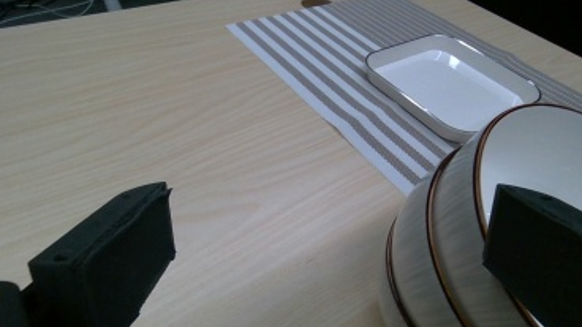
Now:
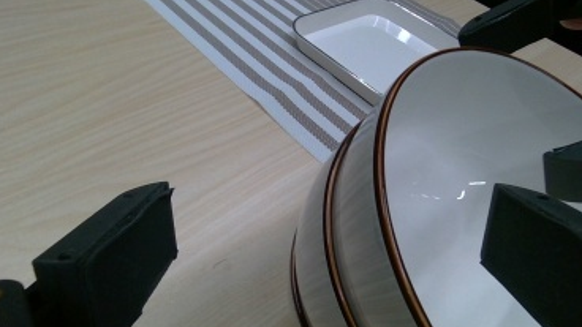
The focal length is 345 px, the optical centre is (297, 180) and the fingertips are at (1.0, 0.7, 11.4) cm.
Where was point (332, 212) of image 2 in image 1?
[433, 219]
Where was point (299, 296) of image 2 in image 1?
[395, 283]
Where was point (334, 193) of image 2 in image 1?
[434, 206]
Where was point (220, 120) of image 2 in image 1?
[305, 142]
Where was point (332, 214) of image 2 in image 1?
[433, 220]
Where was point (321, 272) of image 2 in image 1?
[423, 261]
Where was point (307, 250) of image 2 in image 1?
[408, 246]
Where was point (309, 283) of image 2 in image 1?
[408, 271]
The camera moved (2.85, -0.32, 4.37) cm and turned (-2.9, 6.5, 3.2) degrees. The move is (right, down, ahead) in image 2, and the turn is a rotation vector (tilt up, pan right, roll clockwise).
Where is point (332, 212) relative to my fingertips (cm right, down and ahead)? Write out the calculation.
Same point in image 1: (433, 219)
Lens distortion: small
Corrected for the turn = (433, 219) rotated by (2.9, -6.5, -3.2) degrees = (391, 194)
Shift in x = 391 - 332 = 59 px
Pixels from centre = 391 - 297 = 94 px
Depth = (focal length * move right - pixels from centre * move ahead) / shift = (345 * 2.85 - 94 * 4.37) / 59 = (983.25 - 410.78) / 59 = 572.47 / 59 = 9.7 cm
Right of the camera = (x - centre x) * depth / focal length = (332 - 297) * 9.7 / 345 = 1.0 cm
Down from the camera = (y - centre y) * depth / focal length = (212 - 180) * 9.7 / 345 = 0.9 cm
From the fingertips = (right, down, depth) - fingertips = (1.0, 0.9, 9.7) - (1.0, 0.7, 11.4) = (0.0, 0.2, -1.7) cm
Between the fingers? yes
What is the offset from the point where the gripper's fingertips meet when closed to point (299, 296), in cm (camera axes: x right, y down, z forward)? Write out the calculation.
Same point in image 1: (395, 283)
Lens distortion: small
Corrected for the turn = (395, 283) rotated by (2.9, -6.5, -3.2) degrees = (358, 258)
Shift in x = 358 - 299 = 59 px
Pixels from centre = 358 - 297 = 61 px
Depth = (focal length * move right - pixels from centre * move ahead) / shift = (345 * 2.85 - 61 * 4.37) / 59 = (983.25 - 266.57) / 59 = 716.68 / 59 = 12.1 cm
Right of the camera = (x - centre x) * depth / focal length = (299 - 297) * 12.1 / 345 = 0.1 cm
Down from the camera = (y - centre y) * depth / focal length = (296 - 180) * 12.1 / 345 = 4.1 cm
From the fingertips = (right, down, depth) - fingertips = (0.1, 4.1, 12.1) - (1.0, 0.7, 11.4) = (-0.9, 3.4, 0.7) cm
Between the fingers? no
